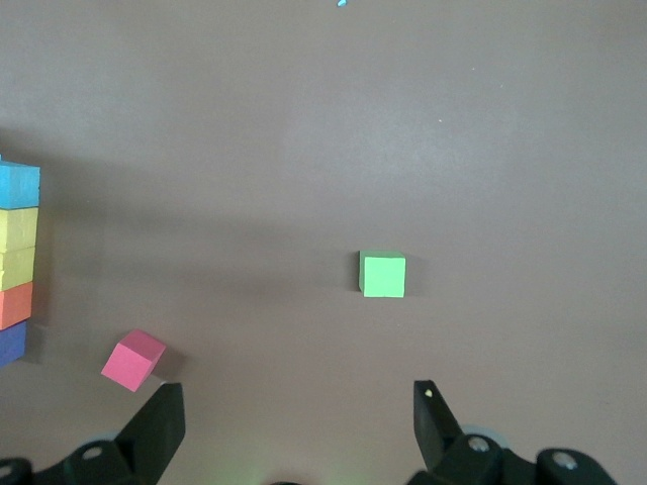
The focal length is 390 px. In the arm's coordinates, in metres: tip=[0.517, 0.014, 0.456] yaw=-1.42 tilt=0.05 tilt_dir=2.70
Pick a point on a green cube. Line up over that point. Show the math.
Green cube: at (382, 268)
Where the gripper would land: (324, 235)
Offset right in the image ≈ 0.084 m
Offset up in the image ≈ -0.041 m
Image right, in the arm's axes = (cos(yaw), sin(yaw)) = (cos(-1.42), sin(-1.42)) = (0.150, -0.989)
Image up, in the arm's axes = (-sin(yaw), cos(yaw)) = (0.989, 0.150)
Move = offset right × image right + offset up × image up = 0.084 × (0.150, -0.989) + (-0.041) × (0.989, 0.150) = (-0.028, -0.089) m
Target = tip + move = (0.517, 0.014) + (-0.028, -0.089) = (0.489, -0.075) m
Length of the move = √((-0.028)² + (-0.089)²) = 0.093 m
Already lined up (within 0.02 m)? 0.093 ≥ 0.02, so no
